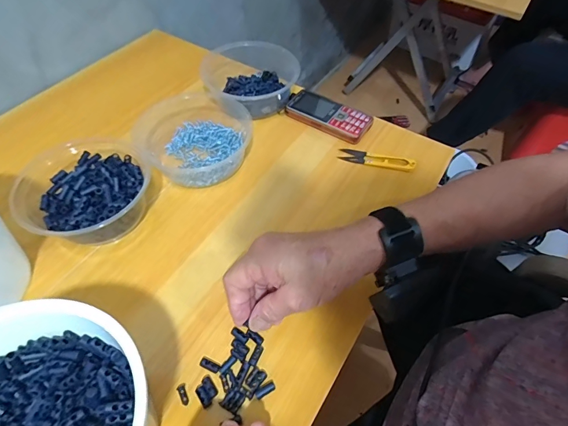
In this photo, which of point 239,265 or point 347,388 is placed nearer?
point 239,265

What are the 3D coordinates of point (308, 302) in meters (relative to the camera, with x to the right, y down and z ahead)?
(0.021, 0.074, 0.308)

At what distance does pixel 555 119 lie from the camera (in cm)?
97.0

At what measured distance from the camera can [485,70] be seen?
1347 millimetres

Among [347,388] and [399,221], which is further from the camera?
[347,388]

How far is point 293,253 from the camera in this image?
310mm

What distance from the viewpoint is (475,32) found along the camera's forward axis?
148.6 centimetres

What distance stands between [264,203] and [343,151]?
5.67 inches

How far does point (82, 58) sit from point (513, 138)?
1329 millimetres

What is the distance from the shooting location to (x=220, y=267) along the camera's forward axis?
0.422m

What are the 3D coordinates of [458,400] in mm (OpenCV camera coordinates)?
(151, 163, 308)

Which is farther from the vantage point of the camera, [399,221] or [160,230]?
[160,230]

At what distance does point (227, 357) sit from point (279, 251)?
0.127 m

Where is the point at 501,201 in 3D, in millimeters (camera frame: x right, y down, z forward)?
(192, -10, 311)

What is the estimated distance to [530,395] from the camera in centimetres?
26.9

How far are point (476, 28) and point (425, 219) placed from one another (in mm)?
1545

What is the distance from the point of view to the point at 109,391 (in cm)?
28.8

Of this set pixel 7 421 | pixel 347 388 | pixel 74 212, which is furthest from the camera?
pixel 347 388

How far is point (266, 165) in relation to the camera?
0.528 meters

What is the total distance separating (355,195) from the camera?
479 mm

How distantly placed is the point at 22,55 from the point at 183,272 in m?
0.430

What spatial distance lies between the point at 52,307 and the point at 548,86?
41.60 inches

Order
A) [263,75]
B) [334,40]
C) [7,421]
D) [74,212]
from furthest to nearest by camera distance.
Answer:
[334,40]
[263,75]
[74,212]
[7,421]
